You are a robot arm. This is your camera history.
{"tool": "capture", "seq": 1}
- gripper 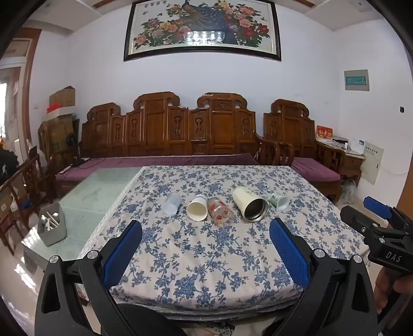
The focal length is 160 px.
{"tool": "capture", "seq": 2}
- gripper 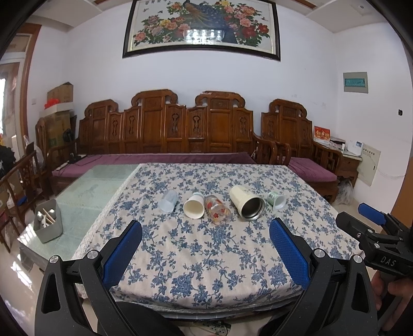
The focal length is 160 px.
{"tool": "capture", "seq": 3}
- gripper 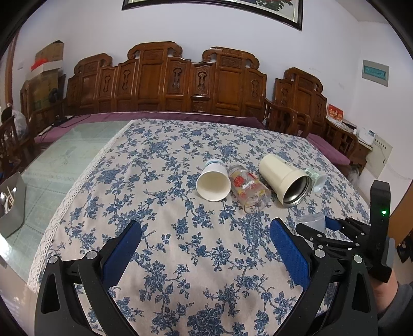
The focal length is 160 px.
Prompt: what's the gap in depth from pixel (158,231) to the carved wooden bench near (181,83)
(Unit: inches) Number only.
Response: 37.1

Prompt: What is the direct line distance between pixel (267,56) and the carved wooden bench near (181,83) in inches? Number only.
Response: 34.5

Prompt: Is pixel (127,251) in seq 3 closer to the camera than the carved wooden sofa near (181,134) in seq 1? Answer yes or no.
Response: Yes.

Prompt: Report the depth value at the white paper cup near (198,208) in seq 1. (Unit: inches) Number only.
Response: 20.0

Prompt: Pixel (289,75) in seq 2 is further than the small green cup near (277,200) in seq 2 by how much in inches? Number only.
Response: 33.5

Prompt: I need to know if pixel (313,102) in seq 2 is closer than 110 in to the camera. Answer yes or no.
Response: Yes.

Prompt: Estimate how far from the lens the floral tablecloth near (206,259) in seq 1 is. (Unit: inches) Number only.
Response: 14.7

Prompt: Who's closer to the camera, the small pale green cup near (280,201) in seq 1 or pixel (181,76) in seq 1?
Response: small pale green cup near (280,201) in seq 1

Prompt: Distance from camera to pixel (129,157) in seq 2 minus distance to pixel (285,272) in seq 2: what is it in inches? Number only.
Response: 44.7

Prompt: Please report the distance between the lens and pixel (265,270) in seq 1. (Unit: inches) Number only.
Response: 12.8

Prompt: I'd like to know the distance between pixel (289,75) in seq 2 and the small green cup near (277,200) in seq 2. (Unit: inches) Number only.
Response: 66.3

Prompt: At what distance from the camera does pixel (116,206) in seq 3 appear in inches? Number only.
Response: 11.2

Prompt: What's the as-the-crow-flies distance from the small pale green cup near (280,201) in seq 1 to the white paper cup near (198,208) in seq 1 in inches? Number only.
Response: 12.2

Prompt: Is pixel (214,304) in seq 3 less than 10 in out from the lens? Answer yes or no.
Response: Yes.

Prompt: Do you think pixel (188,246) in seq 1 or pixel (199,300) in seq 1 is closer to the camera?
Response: pixel (199,300) in seq 1

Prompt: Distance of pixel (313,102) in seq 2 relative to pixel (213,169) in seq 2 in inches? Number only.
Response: 66.3

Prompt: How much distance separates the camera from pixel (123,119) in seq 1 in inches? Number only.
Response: 60.2

